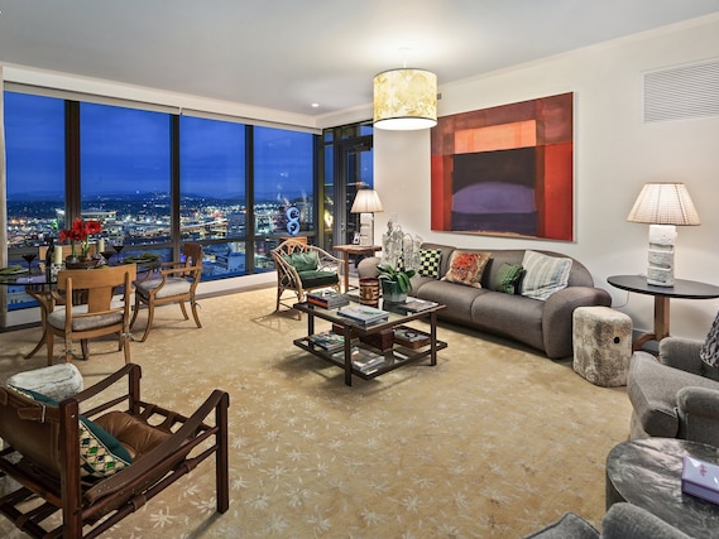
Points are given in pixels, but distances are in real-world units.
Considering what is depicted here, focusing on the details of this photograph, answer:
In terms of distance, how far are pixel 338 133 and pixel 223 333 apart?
4224 mm

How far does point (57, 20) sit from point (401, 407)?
3920 millimetres

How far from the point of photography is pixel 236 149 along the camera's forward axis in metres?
6.88

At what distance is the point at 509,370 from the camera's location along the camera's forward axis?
356 centimetres

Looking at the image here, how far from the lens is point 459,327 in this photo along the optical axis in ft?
15.5

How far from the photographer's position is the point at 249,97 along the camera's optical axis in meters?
6.03

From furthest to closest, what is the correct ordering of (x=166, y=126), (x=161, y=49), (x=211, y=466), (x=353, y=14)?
(x=166, y=126)
(x=161, y=49)
(x=353, y=14)
(x=211, y=466)

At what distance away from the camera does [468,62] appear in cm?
457

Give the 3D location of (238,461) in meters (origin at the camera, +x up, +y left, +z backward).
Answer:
(-1.00, 0.63, -2.29)

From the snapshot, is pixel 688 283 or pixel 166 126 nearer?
pixel 688 283

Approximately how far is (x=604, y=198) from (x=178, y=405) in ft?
13.4

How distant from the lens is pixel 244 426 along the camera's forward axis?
2652 mm

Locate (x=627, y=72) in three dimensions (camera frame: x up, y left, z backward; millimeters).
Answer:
(1769, -2400, -4052)

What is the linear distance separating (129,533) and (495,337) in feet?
11.5

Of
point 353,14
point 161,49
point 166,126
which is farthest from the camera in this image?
point 166,126

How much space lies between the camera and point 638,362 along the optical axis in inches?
96.1

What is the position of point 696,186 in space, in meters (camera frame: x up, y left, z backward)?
(0.68, -2.75, -3.70)

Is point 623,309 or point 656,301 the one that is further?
point 623,309

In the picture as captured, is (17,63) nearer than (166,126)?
Yes

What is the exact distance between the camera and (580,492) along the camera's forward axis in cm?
206

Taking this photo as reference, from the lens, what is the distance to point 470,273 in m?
4.84

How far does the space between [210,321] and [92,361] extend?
1.40m

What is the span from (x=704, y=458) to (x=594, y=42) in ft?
12.5
